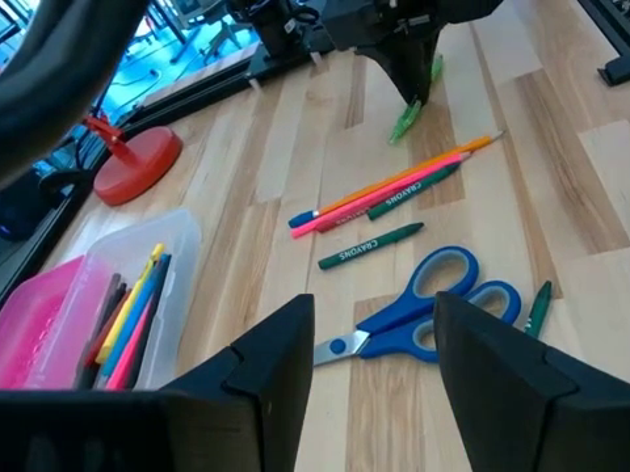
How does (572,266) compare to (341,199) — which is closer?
(572,266)

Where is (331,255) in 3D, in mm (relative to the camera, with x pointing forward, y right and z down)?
(351, 14, 16)

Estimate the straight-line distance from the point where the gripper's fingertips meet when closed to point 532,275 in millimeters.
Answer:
188

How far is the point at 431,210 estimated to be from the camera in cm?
33.0

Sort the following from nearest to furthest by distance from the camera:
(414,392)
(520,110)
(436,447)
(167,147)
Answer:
(436,447), (414,392), (520,110), (167,147)

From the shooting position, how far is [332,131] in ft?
1.564

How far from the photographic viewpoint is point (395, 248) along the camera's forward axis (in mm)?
322

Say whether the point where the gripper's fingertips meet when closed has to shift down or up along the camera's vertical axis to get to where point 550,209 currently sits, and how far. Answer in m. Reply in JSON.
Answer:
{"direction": "up", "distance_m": 0.038}

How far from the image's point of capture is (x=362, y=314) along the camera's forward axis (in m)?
0.298

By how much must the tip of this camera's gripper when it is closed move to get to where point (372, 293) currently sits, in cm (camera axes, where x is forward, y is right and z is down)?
(19.8, 2.6, 2.1)

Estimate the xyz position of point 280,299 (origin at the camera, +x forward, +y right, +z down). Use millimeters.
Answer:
(347, -28, 52)

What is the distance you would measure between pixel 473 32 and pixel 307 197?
275mm

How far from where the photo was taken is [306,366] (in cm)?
9.2

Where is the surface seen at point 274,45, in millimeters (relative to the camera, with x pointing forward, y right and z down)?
(637, -59, -284)

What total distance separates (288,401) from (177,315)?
32.4 cm

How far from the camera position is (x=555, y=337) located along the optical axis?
0.225 meters

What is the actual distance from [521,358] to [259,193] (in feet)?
1.362

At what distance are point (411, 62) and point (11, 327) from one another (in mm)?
521

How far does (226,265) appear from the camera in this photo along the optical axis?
1.348 ft

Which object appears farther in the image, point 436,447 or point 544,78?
point 544,78

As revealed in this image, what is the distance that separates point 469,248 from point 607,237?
3.24 inches

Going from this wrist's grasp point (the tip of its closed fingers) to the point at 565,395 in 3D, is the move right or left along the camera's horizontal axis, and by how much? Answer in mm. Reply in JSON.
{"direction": "right", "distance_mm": 18}

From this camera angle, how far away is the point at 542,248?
0.262m

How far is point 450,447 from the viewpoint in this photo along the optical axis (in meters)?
0.216

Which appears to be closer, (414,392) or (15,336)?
(414,392)

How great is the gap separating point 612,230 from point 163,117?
695mm

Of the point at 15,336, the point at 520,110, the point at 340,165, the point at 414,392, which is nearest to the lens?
the point at 414,392
